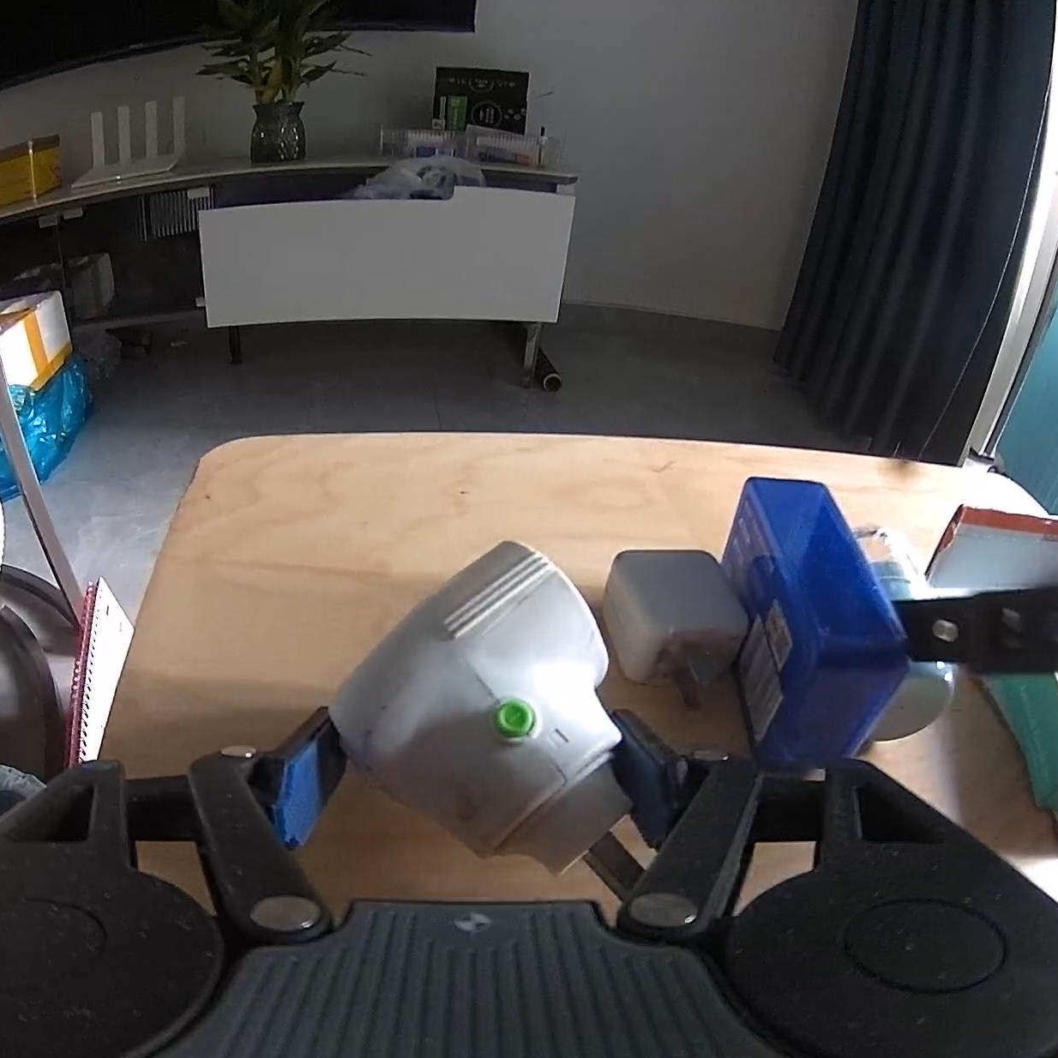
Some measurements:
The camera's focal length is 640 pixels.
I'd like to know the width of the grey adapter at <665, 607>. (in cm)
About 4.8 cm
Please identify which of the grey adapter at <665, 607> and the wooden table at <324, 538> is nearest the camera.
The grey adapter
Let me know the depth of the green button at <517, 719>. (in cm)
About 11.9 cm
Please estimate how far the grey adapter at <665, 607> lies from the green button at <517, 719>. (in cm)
About 9.0 cm
